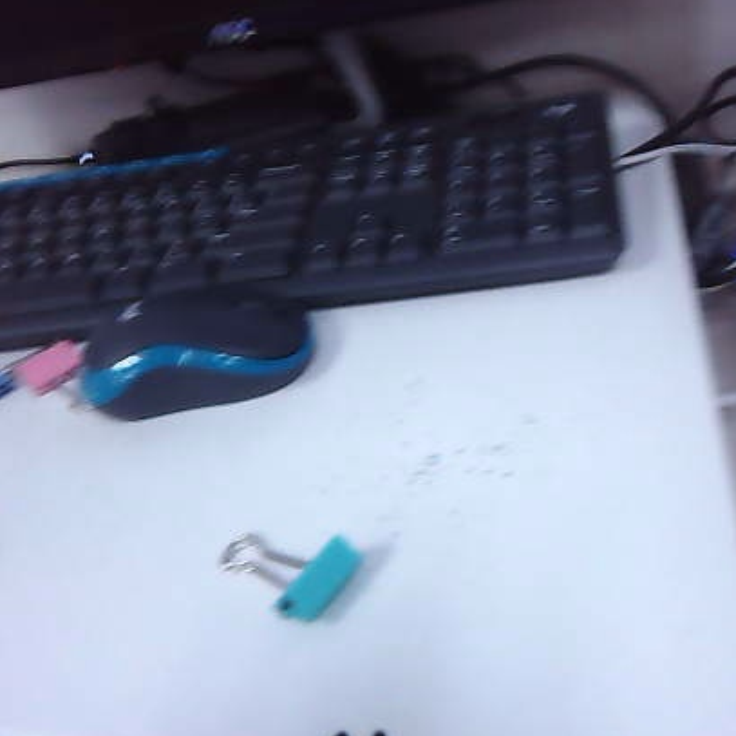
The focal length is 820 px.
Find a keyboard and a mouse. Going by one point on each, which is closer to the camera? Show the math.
Keyboard: pixel (462, 201), depth: about 38.7 cm
Mouse: pixel (172, 353), depth: about 32.4 cm
Comparison: 32.4 < 38.7
Closer: mouse
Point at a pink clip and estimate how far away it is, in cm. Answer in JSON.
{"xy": [47, 368], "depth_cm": 37.9}
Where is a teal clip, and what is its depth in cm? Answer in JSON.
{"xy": [320, 579], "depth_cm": 24.4}
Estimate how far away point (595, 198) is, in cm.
36.6
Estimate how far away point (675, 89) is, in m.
0.531
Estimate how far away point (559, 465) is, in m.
0.277
